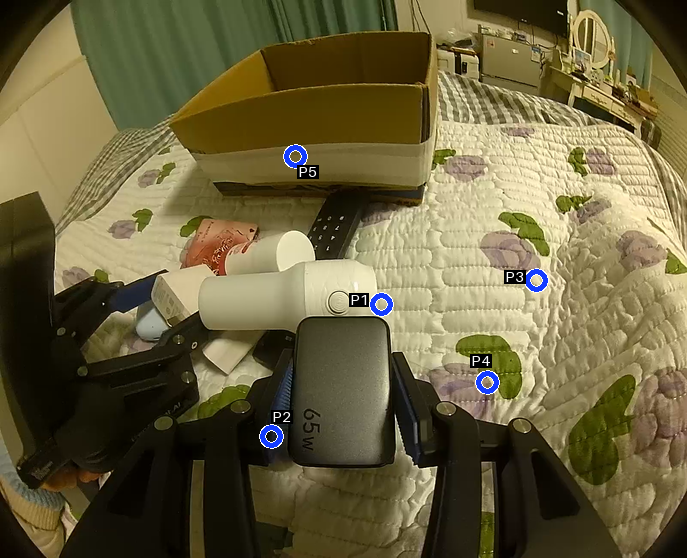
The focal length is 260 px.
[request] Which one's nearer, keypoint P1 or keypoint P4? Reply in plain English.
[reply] Keypoint P4 is closer to the camera.
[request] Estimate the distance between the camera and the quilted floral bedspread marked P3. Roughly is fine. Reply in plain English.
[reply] About 14 centimeters from the camera.
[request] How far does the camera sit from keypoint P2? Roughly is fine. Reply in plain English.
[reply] About 7 centimeters.
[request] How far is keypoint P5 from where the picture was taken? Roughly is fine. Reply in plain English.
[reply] 17 centimeters, roughly.
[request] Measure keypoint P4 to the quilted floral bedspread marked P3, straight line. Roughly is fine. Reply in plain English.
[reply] It's about 8 centimeters.
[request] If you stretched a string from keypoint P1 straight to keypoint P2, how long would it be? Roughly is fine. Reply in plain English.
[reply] Roughly 11 centimeters in a straight line.
